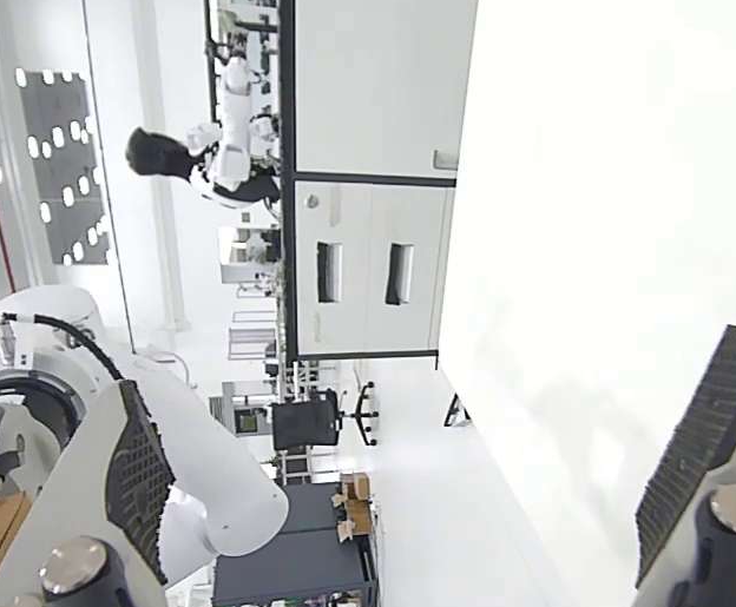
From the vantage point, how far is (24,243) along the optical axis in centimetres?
649.3

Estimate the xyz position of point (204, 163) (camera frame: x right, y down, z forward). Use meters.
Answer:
(-0.636, -0.516, 2.286)

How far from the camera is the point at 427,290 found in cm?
107.9

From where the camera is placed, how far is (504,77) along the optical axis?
0.60m

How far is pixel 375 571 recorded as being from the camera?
473.7 cm

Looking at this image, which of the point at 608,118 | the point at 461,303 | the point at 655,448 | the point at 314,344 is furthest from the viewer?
the point at 314,344

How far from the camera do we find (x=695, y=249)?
315 mm

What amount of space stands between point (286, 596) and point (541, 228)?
15.454 feet

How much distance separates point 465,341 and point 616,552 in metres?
0.36

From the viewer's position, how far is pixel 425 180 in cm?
99.1

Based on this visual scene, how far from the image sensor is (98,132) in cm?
651.4

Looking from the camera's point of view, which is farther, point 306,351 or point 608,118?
point 306,351

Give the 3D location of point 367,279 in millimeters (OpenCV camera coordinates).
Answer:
(-14, -36, 1049)

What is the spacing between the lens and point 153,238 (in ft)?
21.76

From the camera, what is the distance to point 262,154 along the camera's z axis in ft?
7.02

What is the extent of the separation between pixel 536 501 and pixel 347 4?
75.2cm

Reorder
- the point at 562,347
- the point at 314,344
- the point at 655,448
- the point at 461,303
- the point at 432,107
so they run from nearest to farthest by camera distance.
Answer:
1. the point at 655,448
2. the point at 562,347
3. the point at 461,303
4. the point at 432,107
5. the point at 314,344

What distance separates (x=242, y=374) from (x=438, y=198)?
611.0 cm

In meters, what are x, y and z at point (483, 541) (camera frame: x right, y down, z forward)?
(0.493, 1.117, 2.508)

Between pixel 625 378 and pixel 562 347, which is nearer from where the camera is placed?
pixel 625 378

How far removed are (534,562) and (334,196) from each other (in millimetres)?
1678

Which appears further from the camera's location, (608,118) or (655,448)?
(608,118)

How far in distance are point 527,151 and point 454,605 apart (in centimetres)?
298.6
